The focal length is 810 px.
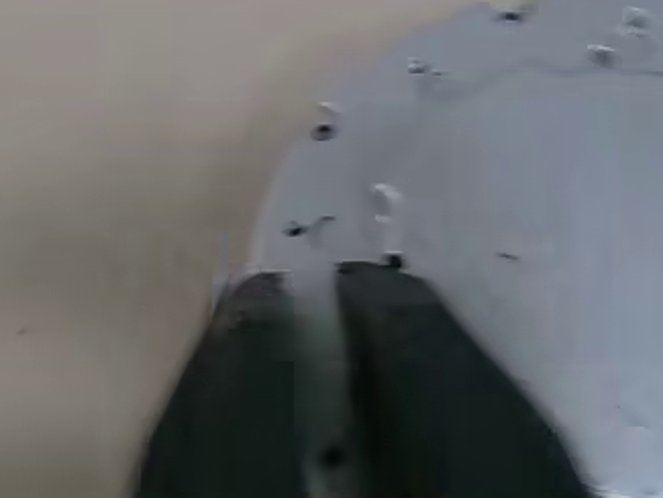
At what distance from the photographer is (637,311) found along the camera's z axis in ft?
0.346

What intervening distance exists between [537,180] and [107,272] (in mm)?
68

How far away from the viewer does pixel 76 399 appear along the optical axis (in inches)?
4.67

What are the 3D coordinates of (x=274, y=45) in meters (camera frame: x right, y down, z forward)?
(-0.011, -0.041, 0.158)

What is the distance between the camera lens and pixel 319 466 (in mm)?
96

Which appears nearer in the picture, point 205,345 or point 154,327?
point 205,345

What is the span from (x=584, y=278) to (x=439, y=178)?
0.074 feet

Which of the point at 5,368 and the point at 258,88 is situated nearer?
the point at 5,368

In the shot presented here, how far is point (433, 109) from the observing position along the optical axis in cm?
11.8

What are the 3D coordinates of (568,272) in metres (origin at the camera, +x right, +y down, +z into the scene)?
(0.030, 0.003, 0.107)

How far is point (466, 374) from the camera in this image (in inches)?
3.12

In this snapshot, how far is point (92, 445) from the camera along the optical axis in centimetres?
11.6

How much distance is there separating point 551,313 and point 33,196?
8.4cm

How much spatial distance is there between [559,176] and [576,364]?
0.026 m

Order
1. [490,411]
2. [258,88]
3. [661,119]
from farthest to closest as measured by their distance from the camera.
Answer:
[258,88], [661,119], [490,411]

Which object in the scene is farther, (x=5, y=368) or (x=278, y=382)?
(x=5, y=368)

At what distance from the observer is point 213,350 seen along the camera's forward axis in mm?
85

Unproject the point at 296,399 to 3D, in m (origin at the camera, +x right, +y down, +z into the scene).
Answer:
(-0.003, 0.014, 0.075)

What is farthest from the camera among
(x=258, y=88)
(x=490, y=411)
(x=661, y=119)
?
(x=258, y=88)

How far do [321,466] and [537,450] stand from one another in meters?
0.031

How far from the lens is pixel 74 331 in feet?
0.404

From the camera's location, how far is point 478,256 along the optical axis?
108 millimetres
